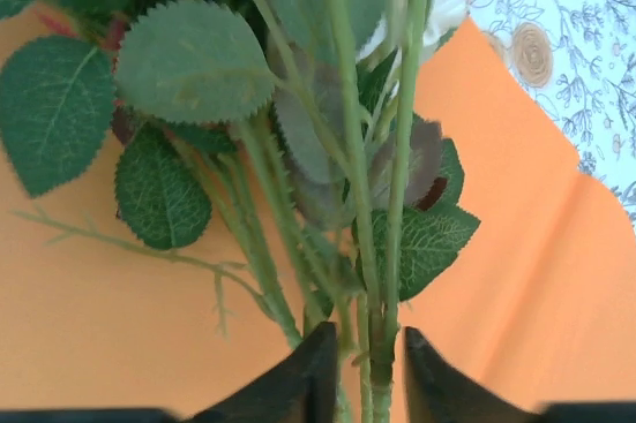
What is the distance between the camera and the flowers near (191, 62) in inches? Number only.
4.3
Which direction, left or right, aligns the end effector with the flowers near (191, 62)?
left
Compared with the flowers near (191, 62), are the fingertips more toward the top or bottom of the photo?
bottom
